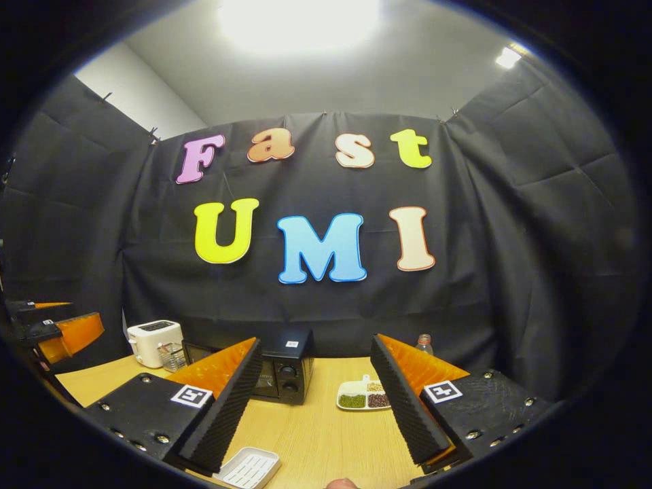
> The surface at (422, 260): more than 62 inches from the lens or not?
Nope
> The surface at (338, 191) — depth? Answer in inches. Just the number.
34.3
> Determine the distance from the surface at (316, 164) to the surface at (338, 191). Answer in inches. Just the number.
6.9
